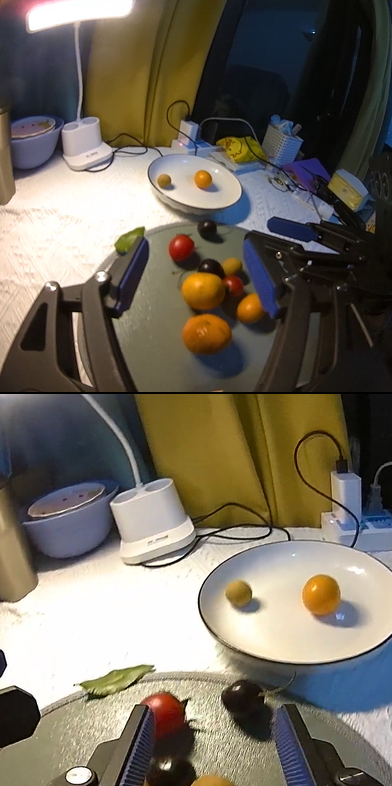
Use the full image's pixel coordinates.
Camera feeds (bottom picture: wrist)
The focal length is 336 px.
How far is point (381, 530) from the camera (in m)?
0.35
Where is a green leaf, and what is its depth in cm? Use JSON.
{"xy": [117, 680], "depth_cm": 26.2}
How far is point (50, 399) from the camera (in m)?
0.40
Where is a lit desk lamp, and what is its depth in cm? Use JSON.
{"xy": [154, 530], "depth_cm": 43.6}
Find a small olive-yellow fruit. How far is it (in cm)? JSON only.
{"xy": [238, 593], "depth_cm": 29.7}
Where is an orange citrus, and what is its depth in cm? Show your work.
Pixel: (321, 594)
Edge pixels: (312, 576), (331, 614)
Apparent size = sqrt((331 - 312)^2 + (614 - 576)^2) = 42 px
Actual size: about 3.5 cm
Distance = focal length * actual size / apparent size = 336 * 3.5 / 42 = 28.0 cm
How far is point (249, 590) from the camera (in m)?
0.30
